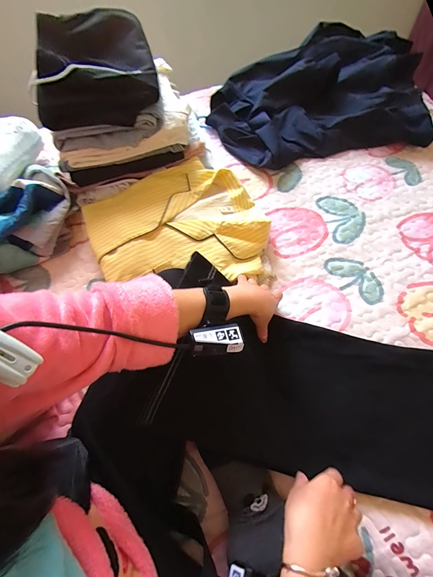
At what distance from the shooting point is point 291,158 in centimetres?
69.4

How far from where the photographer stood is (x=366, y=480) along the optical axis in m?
0.405

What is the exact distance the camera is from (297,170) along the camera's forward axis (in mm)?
704

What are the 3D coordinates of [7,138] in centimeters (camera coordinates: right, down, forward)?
(-46.3, -33.3, 61.8)

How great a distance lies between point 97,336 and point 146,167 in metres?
0.494

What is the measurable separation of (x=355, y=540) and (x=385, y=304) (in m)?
0.376

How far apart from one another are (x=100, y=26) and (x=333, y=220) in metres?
0.634

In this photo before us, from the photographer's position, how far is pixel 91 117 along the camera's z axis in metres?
0.520

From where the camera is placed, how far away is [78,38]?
0.565 meters

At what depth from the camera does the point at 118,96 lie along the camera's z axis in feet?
1.652

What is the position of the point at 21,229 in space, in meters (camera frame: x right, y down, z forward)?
(-0.380, -0.115, 0.543)

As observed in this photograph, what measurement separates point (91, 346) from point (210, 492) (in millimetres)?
324

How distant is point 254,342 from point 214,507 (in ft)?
0.852

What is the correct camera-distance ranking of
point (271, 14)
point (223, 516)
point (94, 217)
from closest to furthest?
point (223, 516)
point (94, 217)
point (271, 14)

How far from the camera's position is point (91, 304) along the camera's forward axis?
11.53 inches

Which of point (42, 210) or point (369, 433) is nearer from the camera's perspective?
point (369, 433)

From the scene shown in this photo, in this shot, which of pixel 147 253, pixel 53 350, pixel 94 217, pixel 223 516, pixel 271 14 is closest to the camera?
pixel 53 350

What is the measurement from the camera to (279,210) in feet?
2.150

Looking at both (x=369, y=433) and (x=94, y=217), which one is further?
(x=94, y=217)

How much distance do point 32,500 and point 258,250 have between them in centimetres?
48.2

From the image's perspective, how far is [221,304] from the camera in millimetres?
372

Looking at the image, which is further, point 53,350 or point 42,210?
point 42,210

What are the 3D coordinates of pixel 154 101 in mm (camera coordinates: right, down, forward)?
(-125, -377, 561)
